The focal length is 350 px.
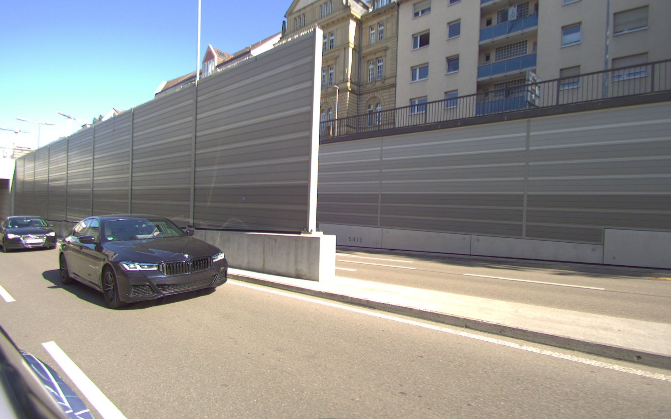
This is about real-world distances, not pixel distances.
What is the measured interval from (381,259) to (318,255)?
6.84m

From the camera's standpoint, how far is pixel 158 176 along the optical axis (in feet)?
38.8

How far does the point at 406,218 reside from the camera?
592 inches

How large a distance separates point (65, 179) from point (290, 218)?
1939 centimetres

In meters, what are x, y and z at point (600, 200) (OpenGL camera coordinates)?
(8.29, 0.22, -10.70)

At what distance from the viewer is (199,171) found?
1001 centimetres

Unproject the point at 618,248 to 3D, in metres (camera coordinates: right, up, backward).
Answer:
(8.56, -1.15, -10.36)

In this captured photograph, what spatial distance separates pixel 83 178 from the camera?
1788 cm

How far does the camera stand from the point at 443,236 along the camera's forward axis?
1389 cm

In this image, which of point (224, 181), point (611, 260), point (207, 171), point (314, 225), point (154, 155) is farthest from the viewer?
point (154, 155)

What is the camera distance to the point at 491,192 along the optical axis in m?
12.8

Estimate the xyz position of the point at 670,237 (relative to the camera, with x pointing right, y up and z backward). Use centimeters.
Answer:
(941, -78, -963)

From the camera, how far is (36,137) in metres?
26.9

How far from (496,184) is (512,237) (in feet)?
6.35

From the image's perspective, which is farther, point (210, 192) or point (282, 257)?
point (210, 192)

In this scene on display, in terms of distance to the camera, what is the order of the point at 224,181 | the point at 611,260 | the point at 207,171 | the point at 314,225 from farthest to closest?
1. the point at 611,260
2. the point at 207,171
3. the point at 224,181
4. the point at 314,225

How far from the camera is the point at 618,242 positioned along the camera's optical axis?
1036cm

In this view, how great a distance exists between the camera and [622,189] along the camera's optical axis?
1037 cm

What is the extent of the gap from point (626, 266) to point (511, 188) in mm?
3873

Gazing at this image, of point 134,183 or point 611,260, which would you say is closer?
point 611,260

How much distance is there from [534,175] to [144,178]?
13693 millimetres

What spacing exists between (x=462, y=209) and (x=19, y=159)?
38465 mm

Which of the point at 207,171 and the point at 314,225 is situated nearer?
the point at 314,225
